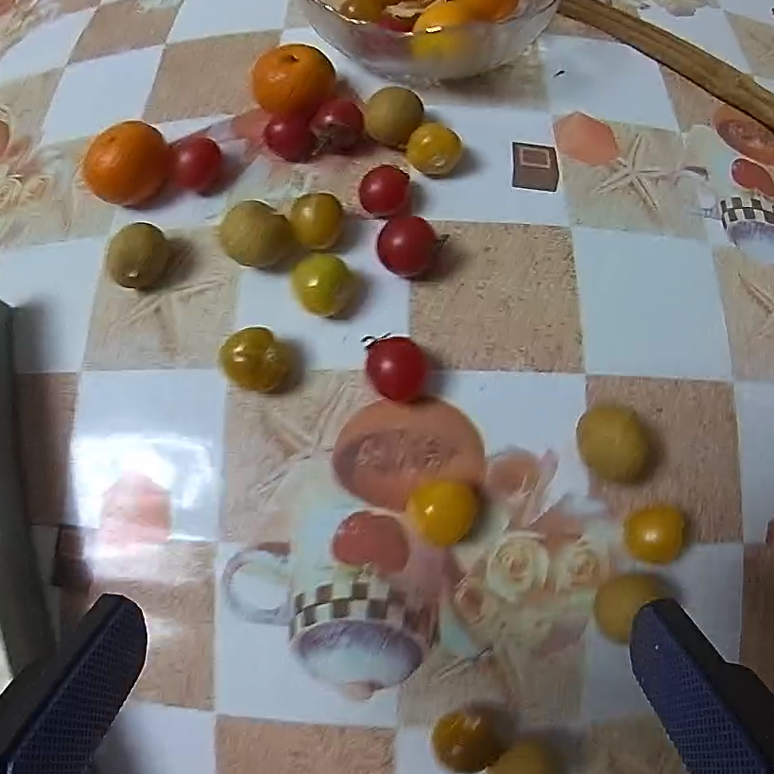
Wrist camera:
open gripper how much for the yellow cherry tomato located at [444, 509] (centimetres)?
Close to 2.2 centimetres.
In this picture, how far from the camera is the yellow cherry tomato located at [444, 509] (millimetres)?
184 millimetres, roughly.
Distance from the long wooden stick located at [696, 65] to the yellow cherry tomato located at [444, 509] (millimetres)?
It comes to 263 millimetres.
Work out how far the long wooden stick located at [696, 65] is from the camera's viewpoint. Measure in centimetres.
22.8 centimetres, roughly.
